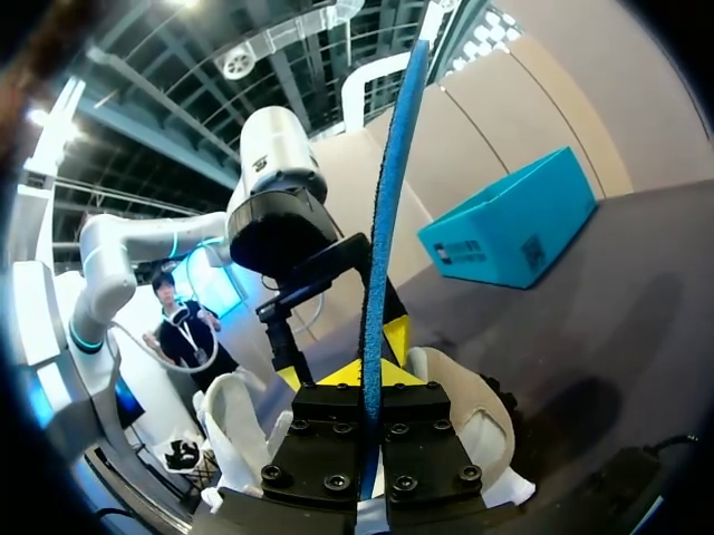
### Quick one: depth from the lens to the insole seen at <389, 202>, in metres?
0.076

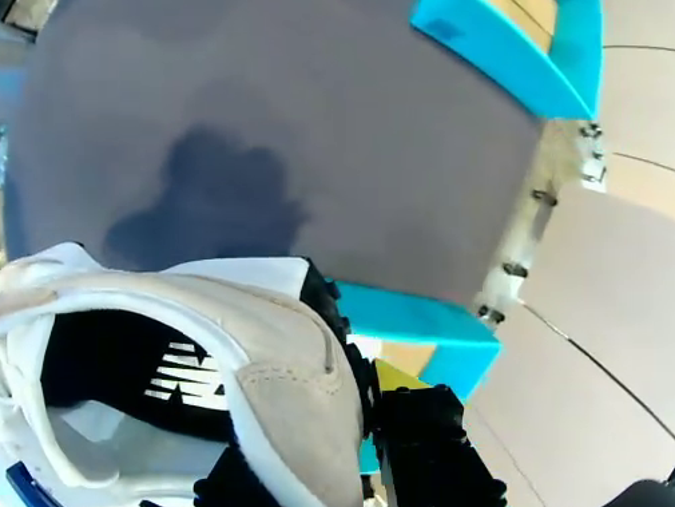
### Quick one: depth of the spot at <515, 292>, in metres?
1.551

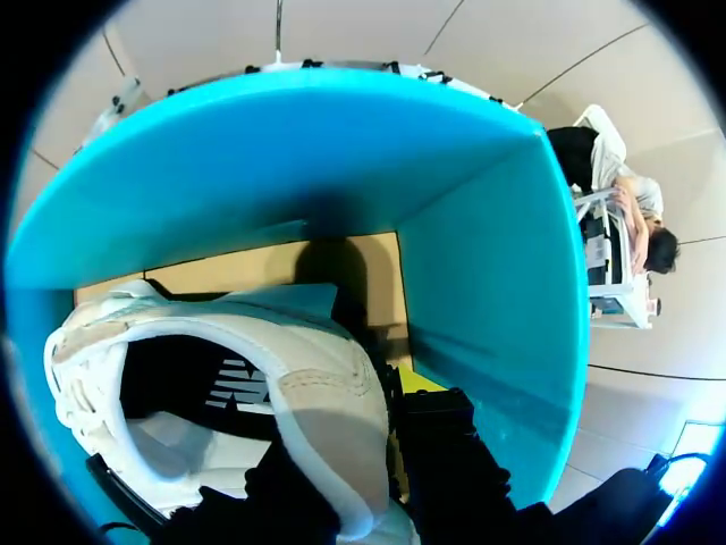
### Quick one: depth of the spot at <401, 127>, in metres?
0.052

